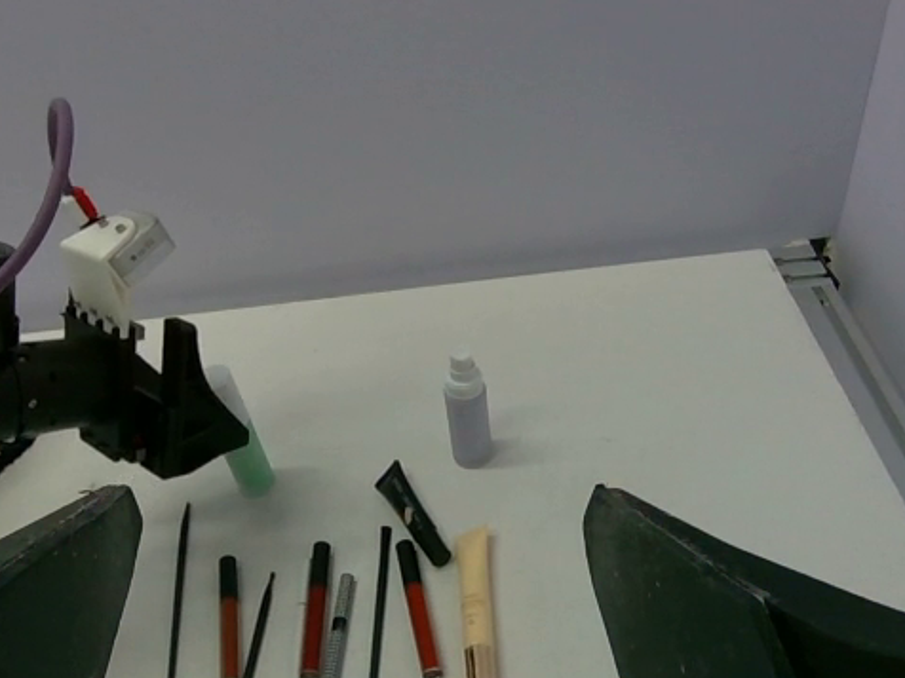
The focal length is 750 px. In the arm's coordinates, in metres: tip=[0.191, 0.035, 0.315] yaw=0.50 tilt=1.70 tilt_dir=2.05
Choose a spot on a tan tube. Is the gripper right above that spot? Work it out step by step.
Tan tube: pixel (478, 612)
Where the gripper would land: below the picture
Offset right in the picture ≈ 0.006 m
Offset up in the picture ≈ 0.165 m
Picture right, in the arm's axes = (cos(yaw), sin(yaw)) = (cos(0.50), sin(0.50)) = (0.878, 0.479)
Picture up, in the arm's axes = (-sin(yaw), cos(yaw)) = (-0.479, 0.878)
Move = offset right × picture right + offset up × picture up = 0.006 × (0.878, 0.479) + 0.165 × (-0.479, 0.878) = (-0.074, 0.148) m
Target = tip + move = (0.191, 0.035) + (-0.074, 0.148) = (0.117, 0.183) m
Length of the move = √((-0.074)² + 0.148²) = 0.165 m
Lined up (within 0.02 m)? 0.165 ≥ 0.02, so no
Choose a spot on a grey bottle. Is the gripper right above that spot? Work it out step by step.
Grey bottle: pixel (468, 414)
Where the gripper would land: below the picture
Offset right in the picture ≈ 0.018 m
Offset up in the picture ≈ 0.302 m
Picture right, in the arm's axes = (cos(yaw), sin(yaw)) = (cos(0.50), sin(0.50)) = (0.878, 0.479)
Picture up, in the arm's axes = (-sin(yaw), cos(yaw)) = (-0.479, 0.878)
Move = offset right × picture right + offset up × picture up = 0.018 × (0.878, 0.479) + 0.302 × (-0.479, 0.878) = (-0.129, 0.274) m
Target = tip + move = (0.191, 0.035) + (-0.129, 0.274) = (0.062, 0.309) m
Length of the move = √((-0.129)² + 0.274²) = 0.303 m
Lined up (within 0.02 m)? 0.303 ≥ 0.02, so no
